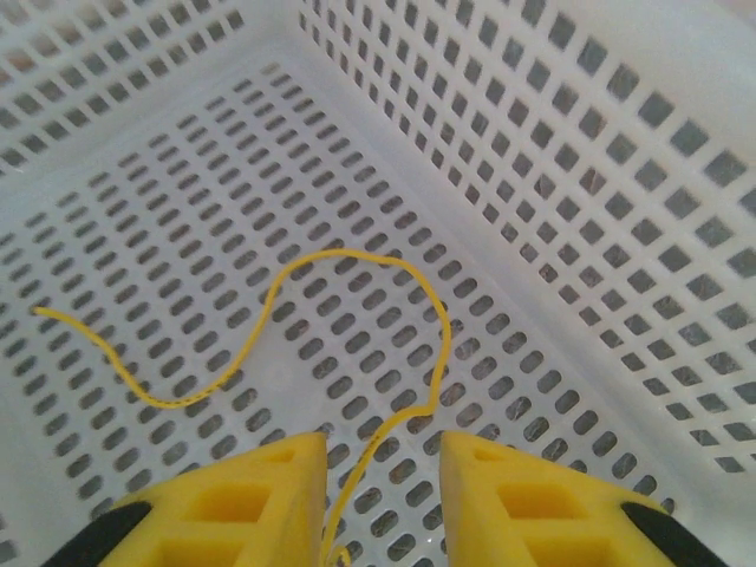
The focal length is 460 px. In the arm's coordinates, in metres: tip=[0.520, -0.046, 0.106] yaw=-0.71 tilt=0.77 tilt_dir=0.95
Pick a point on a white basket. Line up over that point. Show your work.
White basket: pixel (591, 165)
Going straight down, the gripper lands at: (402, 443)
Gap right in the picture ~ 0.058 m
Gap up in the picture ~ 0.076 m
Picture right, in the arm's axes = (cos(yaw), sin(yaw)) = (cos(-0.71), sin(-0.71)) = (0.758, -0.652)
Picture up, in the arm's axes = (-sin(yaw), cos(yaw)) = (0.652, 0.758)
Move = gap right * picture right + gap up * picture up = 0.058 * (0.758, -0.652) + 0.076 * (0.652, 0.758) = (0.094, 0.020) m
Target = tip + move = (0.520, -0.046) + (0.094, 0.020) = (0.614, -0.026) m
Length of the move = sqrt(0.094**2 + 0.020**2) = 0.096 m
Lined up already (within 0.02 m)? 0.096 >= 0.02, so no
